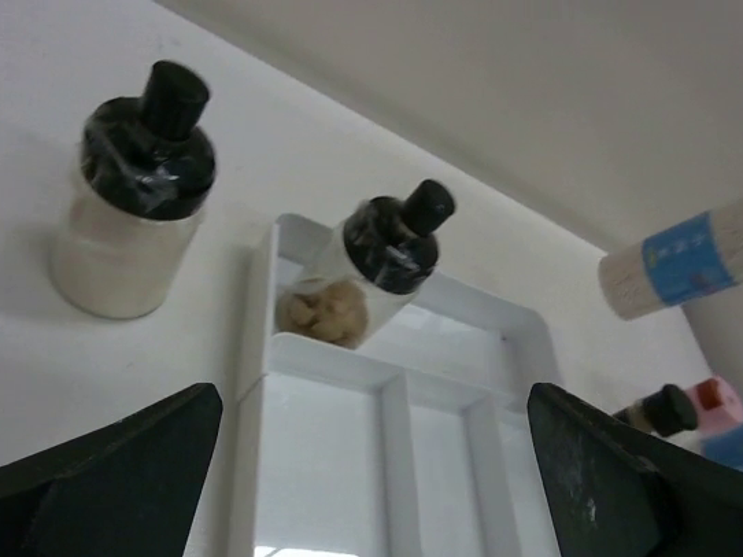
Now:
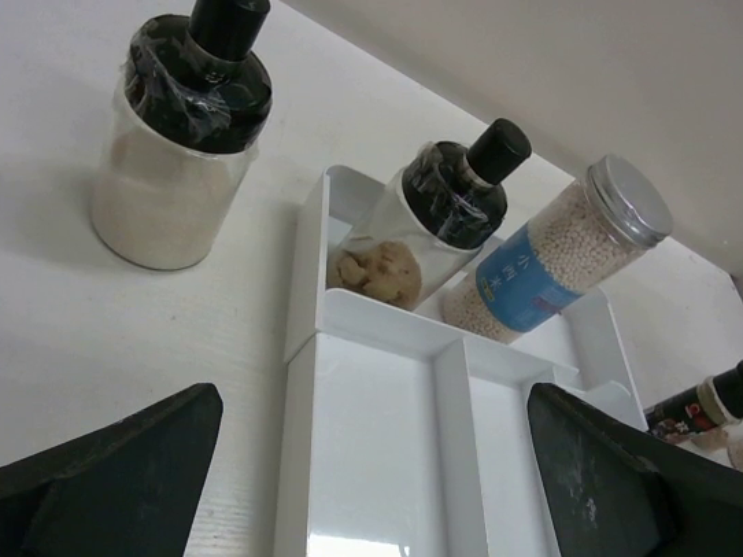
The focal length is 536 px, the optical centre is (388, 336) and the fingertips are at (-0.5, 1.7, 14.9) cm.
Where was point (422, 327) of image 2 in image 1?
[366, 364]
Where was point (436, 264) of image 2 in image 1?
[376, 307]
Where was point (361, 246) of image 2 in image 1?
[310, 287]
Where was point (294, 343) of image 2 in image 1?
[245, 384]
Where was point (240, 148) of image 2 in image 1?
[187, 214]
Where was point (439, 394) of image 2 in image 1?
[383, 424]
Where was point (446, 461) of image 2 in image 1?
[388, 485]
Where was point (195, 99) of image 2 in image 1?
[143, 177]
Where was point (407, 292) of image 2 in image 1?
[353, 331]
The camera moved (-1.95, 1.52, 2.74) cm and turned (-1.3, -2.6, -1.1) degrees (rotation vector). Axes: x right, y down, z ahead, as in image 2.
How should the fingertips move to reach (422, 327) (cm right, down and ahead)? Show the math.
Match in image 1: (366, 364)
Lens distortion: small
With the camera's turn undone = (366, 364) rotated by (1.3, 2.6, 1.1) degrees = (390, 352)
Parallax in x = 390 − 422 = -32 px
Pixels from centre = 390 − 388 = 2 px
Depth = (focal length × move right − pixels from centre × move ahead) ÷ parallax = (536 × (-1.95) − 2 × 2.74) ÷ (-32) = (-1045.2 − 5.48) ÷ (-32) = -1050.68 ÷ (-32) = 32.8 cm
Right of the camera = (x − centre x) × depth ÷ focal length = (422 − 388) × 32.8 ÷ 536 = 2.1 cm
Down from the camera = (y − centre y) × depth ÷ focal length = (327 − 336) × 32.8 ÷ 536 = -0.6 cm
Offset = (right, down, depth) − fingertips = (2.1, -0.6, 32.8) − (-0.5, 1.7, 14.9) = (2.6, -2.3, 17.9) cm
Between the fingers? no
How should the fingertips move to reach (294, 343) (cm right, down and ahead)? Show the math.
Match in image 1: (245, 384)
Lens distortion: small
With the camera's turn undone = (245, 384) rotated by (1.3, 2.6, 1.1) degrees = (270, 369)
Parallax in y = 369 − 343 = 26 px
Pixels from centre = 369 − 336 = 33 px
Depth = (focal length × move down − pixels from centre × move ahead) ÷ parallax = (536 × 1.52 − 33 × 2.74) ÷ 26 = (814.72 − 90.42) ÷ 26 = 724.3 ÷ 26 = 27.9 cm
Right of the camera = (x − centre x) × depth ÷ focal length = (294 − 388) × 27.9 ÷ 536 = -4.9 cm
Down from the camera = (y − centre y) × depth ÷ focal length = (343 − 336) × 27.9 ÷ 536 = 0.4 cm
Offset = (right, down, depth) − fingertips = (-4.9, 0.4, 27.9) − (-0.5, 1.7, 14.9) = (-4.4, -1.3, 13.0) cm
Between the fingers? no
